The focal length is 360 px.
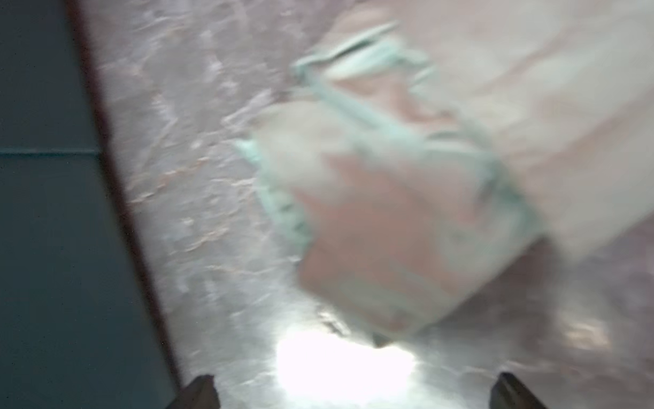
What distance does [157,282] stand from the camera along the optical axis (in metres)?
0.15

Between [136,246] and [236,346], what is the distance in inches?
2.20

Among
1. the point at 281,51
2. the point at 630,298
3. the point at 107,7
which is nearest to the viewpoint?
the point at 630,298

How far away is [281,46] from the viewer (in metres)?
0.12

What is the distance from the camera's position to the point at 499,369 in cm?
10.9

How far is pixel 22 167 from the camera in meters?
0.12

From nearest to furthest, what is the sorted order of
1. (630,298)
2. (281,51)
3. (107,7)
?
(630,298) < (281,51) < (107,7)

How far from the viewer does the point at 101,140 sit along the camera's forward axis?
5.93 inches

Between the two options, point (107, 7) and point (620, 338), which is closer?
point (620, 338)

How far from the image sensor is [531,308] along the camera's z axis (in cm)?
10.4

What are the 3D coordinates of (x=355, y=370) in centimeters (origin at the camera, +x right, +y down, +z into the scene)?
(1.0, 5.3, 12.6)

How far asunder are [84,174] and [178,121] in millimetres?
37

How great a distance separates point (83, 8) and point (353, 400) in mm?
173

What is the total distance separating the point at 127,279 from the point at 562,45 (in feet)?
0.50

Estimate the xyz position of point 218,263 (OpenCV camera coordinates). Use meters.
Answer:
(-0.040, 0.020, 0.139)

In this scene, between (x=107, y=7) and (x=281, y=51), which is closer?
(x=281, y=51)

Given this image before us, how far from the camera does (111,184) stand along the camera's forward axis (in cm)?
15.2

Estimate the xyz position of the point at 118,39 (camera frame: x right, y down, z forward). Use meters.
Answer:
(-0.080, -0.059, 0.142)

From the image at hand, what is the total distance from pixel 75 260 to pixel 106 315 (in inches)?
0.81

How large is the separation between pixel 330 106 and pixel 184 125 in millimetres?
83

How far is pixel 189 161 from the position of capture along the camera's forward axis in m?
0.14

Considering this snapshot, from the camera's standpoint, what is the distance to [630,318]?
0.10 metres

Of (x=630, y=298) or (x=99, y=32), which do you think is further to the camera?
(x=99, y=32)
